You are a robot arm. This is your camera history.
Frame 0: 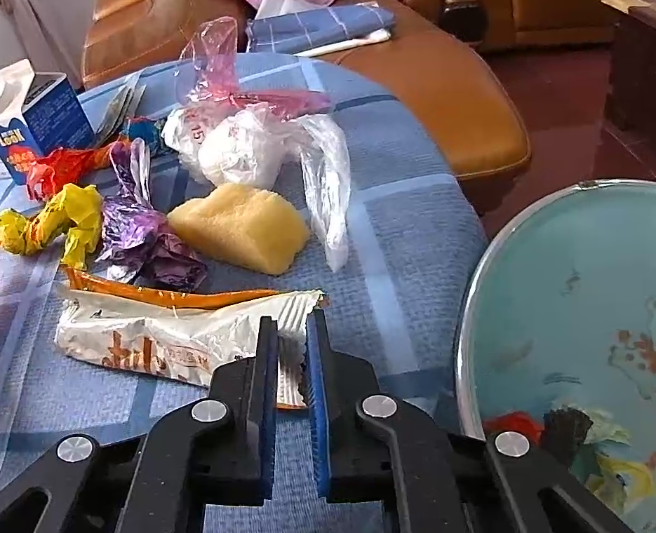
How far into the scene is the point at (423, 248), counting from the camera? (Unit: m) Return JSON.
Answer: {"result_m": 0.191}
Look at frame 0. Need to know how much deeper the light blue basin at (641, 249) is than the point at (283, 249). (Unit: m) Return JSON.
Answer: {"result_m": 0.036}
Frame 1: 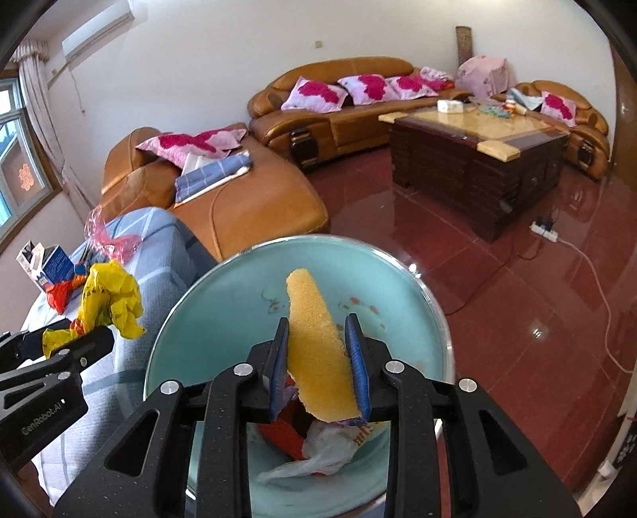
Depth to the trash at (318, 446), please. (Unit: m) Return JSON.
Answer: {"result_m": 0.182}
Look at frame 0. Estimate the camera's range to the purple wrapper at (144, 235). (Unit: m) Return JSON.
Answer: {"result_m": 0.183}
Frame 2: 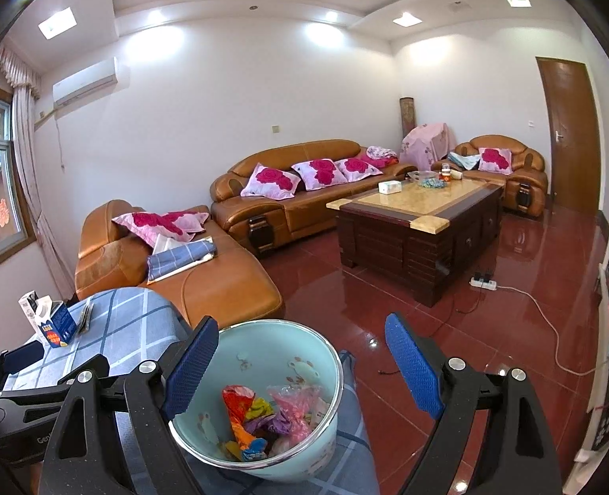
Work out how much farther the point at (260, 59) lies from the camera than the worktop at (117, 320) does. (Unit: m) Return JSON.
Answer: {"result_m": 2.008}
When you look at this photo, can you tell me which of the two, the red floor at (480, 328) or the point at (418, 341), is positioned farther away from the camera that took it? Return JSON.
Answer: {"result": "red floor at (480, 328)"}
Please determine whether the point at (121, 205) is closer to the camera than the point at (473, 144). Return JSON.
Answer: {"result": true}
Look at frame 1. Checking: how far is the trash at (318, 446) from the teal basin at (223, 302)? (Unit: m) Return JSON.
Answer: {"result_m": 0.166}
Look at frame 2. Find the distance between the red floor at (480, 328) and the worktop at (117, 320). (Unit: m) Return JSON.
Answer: {"result_m": 1.327}
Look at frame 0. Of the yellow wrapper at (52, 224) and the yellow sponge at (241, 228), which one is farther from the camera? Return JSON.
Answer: {"result": "yellow wrapper"}
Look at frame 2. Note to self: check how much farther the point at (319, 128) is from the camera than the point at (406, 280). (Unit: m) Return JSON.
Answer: {"result_m": 1.827}
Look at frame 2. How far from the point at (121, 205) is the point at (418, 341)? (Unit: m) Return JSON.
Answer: {"result_m": 2.017}
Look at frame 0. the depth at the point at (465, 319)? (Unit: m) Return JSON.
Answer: {"result_m": 0.176}
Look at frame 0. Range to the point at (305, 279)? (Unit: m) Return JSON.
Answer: {"result_m": 0.191}
